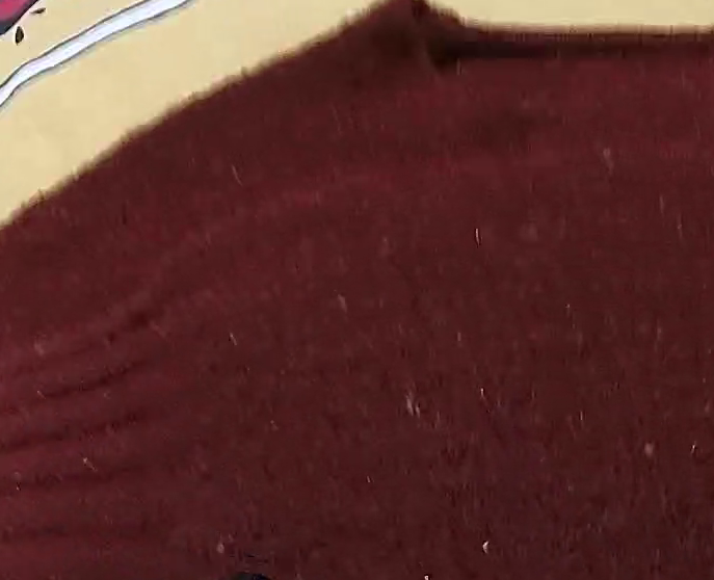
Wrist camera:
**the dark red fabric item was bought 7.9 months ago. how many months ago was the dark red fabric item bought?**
it was bought 7.9 months ago.

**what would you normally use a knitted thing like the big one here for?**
it's normally worn to keep warm.

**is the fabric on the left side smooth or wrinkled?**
wrinkled

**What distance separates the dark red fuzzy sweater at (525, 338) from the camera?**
~4.5 inches

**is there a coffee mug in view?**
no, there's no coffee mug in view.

